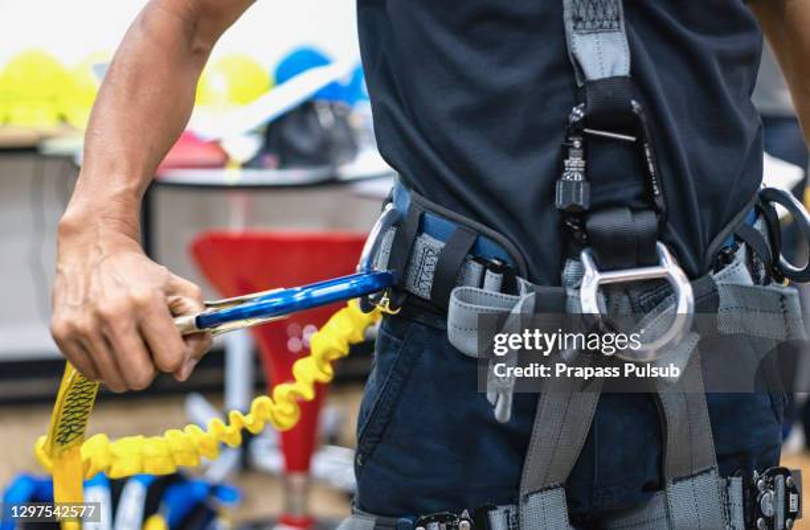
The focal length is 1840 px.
how far between the coiled safety rope located at (191, 438) and the metal d-ring located at (642, 275)
[feet]

1.6 feet.

Let me know the depth of the metal d-ring located at (642, 275). [feet]

5.0 feet.

Let me check the distance from the dark blue trousers located at (486, 455) to the black carabiner on chest strap located at (579, 167). [feet]

0.8 feet.

